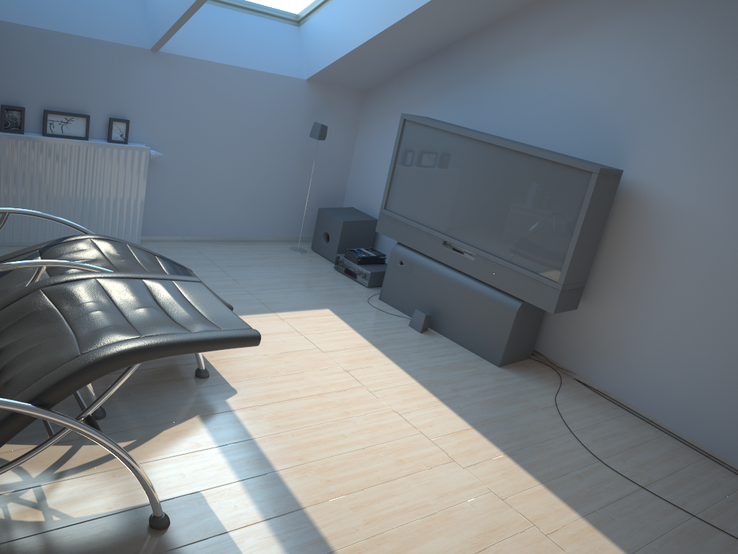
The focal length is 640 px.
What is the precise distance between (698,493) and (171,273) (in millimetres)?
3055

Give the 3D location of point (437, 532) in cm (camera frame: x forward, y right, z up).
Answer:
(261, 28, -104)

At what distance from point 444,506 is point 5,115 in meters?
3.79

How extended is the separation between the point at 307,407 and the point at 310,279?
203cm

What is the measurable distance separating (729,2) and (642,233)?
137 cm

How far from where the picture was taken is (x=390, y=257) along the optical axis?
503 centimetres

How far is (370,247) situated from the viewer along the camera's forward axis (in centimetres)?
597

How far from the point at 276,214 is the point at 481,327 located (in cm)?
243

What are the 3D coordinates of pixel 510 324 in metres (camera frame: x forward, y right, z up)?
(4.27, 0.95, -0.32)

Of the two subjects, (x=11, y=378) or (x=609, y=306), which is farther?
(x=609, y=306)

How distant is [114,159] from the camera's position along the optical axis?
477 cm

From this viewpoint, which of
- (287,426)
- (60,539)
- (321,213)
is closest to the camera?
(60,539)

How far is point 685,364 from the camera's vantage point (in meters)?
3.85

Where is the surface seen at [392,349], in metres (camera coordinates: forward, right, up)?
(4.25, 0.16, -0.48)

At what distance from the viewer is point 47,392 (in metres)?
1.92

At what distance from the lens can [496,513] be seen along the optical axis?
2.81 meters

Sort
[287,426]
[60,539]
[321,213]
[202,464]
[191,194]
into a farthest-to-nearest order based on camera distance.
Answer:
1. [321,213]
2. [191,194]
3. [287,426]
4. [202,464]
5. [60,539]

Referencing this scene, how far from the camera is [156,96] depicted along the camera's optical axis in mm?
4906

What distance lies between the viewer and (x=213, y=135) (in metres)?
5.30

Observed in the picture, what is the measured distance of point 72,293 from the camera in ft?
7.86

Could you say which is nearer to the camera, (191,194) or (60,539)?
(60,539)

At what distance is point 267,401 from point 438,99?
315 centimetres

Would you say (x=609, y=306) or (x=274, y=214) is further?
(x=274, y=214)
